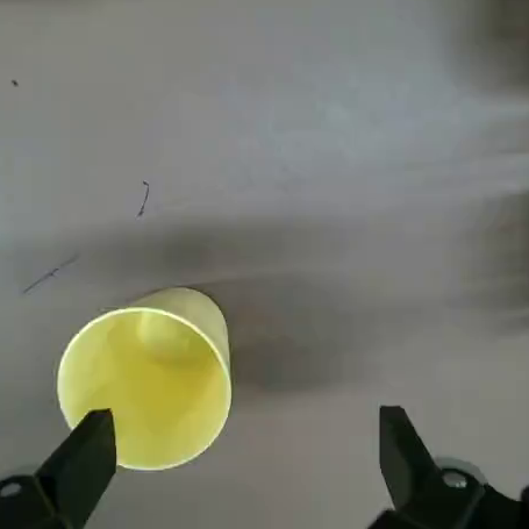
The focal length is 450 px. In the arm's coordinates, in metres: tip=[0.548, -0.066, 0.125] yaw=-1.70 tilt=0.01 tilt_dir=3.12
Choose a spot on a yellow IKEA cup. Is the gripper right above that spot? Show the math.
Yellow IKEA cup: pixel (147, 379)
Going straight down, the gripper lands at: (262, 316)
Gap right in the picture ~ -0.064 m
Gap up in the picture ~ -0.029 m
Picture right, in the arm's axes = (cos(yaw), sin(yaw)) = (cos(-1.70), sin(-1.70)) = (-0.129, -0.992)
Picture up, in the arm's axes = (-sin(yaw), cos(yaw)) = (0.992, -0.129)
Move = gap right * picture right + gap up * picture up = -0.064 * (-0.129, -0.992) + (-0.029) * (0.992, -0.129) = (-0.021, 0.067) m
Target = tip + move = (0.548, -0.066) + (-0.021, 0.067) = (0.527, 0.001) m
Length of the move = sqrt((-0.021)**2 + 0.067**2) = 0.070 m
Lined up (within 0.02 m)? 0.070 >= 0.02, so no
